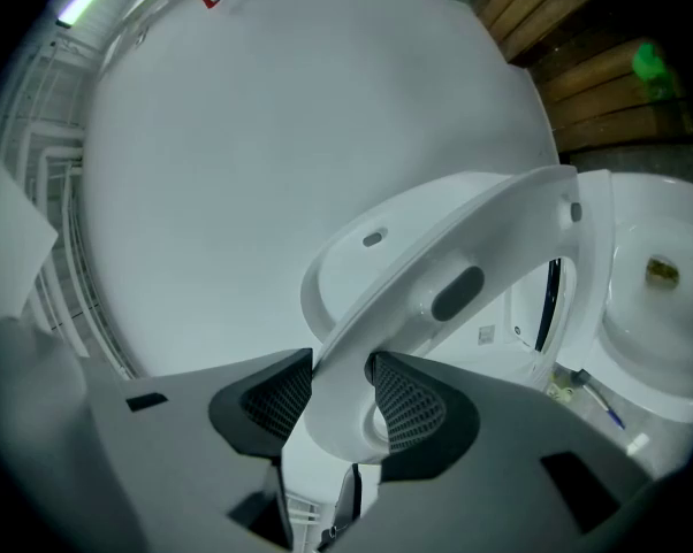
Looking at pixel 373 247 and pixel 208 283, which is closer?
pixel 373 247

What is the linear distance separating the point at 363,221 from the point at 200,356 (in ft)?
2.73

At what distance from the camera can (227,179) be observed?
373 mm

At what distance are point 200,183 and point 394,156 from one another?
53.3 centimetres

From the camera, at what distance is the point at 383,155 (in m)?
0.34

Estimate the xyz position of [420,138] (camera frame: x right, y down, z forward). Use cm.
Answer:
(17.7, -32.5, 32.7)

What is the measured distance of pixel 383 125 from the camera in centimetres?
32.4

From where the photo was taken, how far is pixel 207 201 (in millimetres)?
391

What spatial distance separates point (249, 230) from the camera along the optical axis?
0.41 meters

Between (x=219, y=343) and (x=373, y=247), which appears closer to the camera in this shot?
(x=373, y=247)

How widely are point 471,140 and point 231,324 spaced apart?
0.88 meters

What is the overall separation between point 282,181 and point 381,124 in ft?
0.89

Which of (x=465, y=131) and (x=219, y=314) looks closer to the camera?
(x=465, y=131)

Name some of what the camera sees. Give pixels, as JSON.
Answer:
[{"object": "toilet seat", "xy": [464, 256]}]

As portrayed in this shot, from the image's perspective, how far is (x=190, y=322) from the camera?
20.82 inches

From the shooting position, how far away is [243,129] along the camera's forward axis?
0.33m

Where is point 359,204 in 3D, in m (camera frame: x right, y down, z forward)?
(0.030, -0.163, 0.373)

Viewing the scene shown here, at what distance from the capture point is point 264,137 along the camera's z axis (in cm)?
33.9
